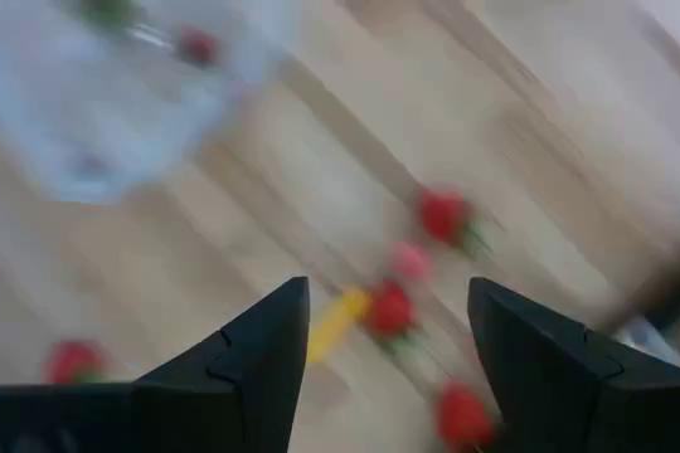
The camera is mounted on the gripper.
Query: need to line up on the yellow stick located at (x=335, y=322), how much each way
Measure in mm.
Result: 29 mm left and 104 mm down
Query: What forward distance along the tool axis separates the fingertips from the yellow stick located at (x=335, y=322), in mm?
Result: 143 mm
